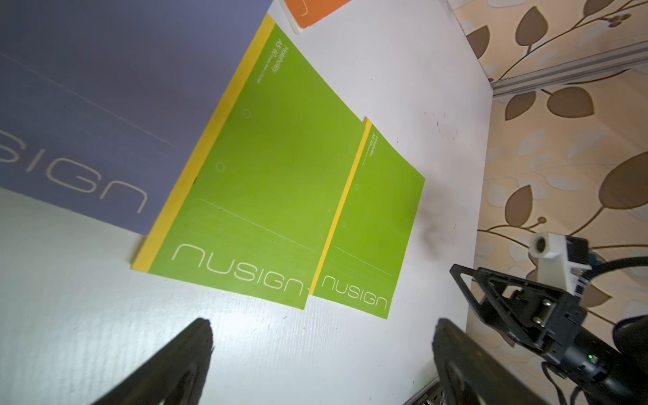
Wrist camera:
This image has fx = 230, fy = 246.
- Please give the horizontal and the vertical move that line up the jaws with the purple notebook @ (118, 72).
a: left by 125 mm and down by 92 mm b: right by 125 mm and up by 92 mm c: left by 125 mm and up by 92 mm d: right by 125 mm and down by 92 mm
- c
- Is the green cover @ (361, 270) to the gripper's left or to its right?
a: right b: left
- a
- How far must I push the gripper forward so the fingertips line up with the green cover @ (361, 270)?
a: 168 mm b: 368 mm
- a
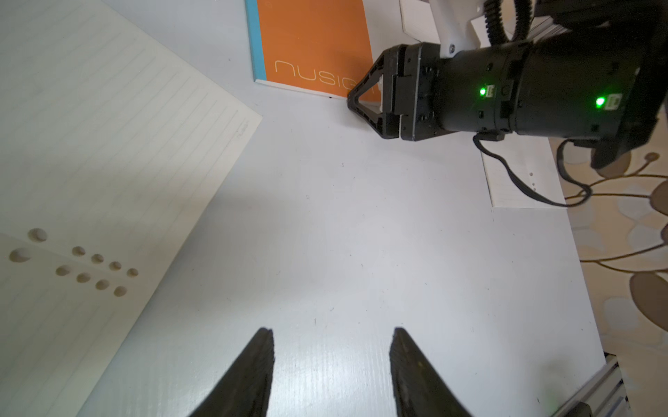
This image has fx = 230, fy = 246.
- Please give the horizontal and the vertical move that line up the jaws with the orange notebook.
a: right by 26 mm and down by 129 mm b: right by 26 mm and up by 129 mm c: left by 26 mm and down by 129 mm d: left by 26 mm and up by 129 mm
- d
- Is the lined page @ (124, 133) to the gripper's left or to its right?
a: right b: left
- b
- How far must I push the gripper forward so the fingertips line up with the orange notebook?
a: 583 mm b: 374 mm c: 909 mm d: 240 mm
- d
